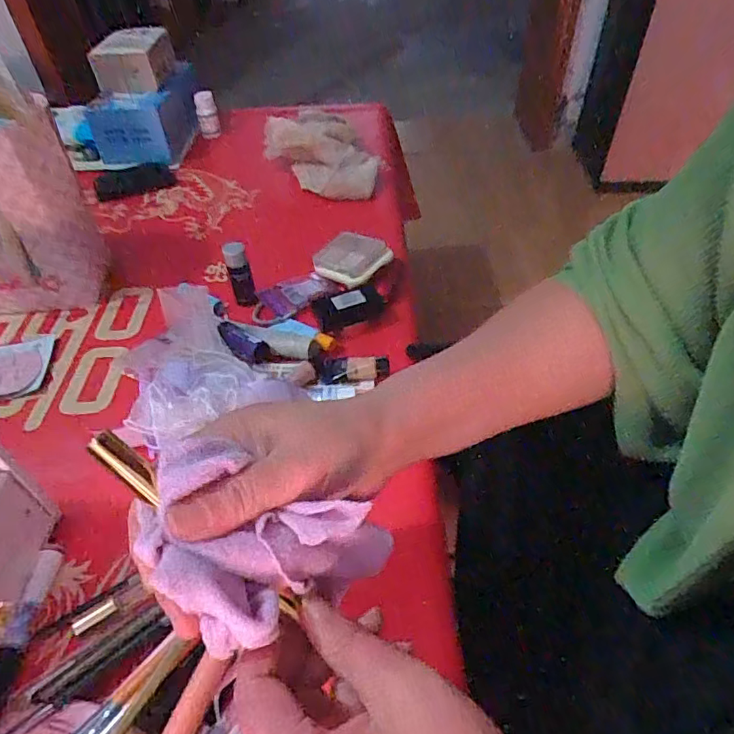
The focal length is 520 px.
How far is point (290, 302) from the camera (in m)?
0.56
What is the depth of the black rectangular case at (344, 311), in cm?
53.5
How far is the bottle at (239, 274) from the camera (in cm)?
54.8
